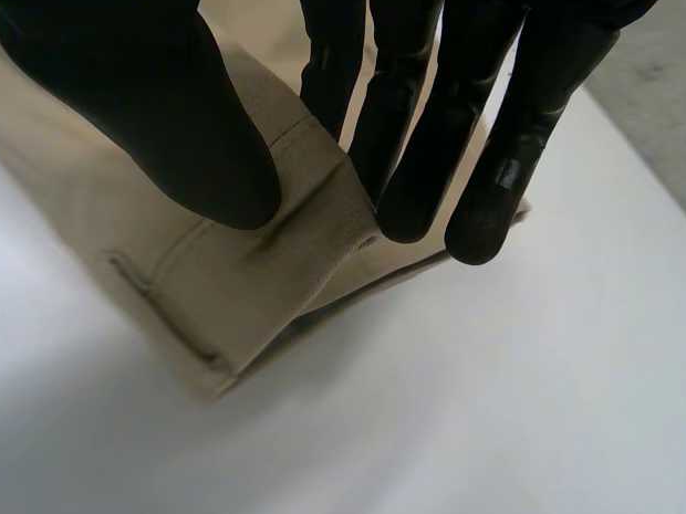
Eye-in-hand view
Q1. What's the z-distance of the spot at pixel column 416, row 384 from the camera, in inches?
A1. 9.7

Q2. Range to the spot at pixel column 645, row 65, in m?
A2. 0.580

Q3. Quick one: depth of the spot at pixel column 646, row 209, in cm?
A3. 54.6

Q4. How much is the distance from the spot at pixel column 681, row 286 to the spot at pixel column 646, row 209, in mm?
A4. 105

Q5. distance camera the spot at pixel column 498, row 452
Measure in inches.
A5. 10.0

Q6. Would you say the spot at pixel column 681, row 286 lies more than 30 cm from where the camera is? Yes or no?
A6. Yes

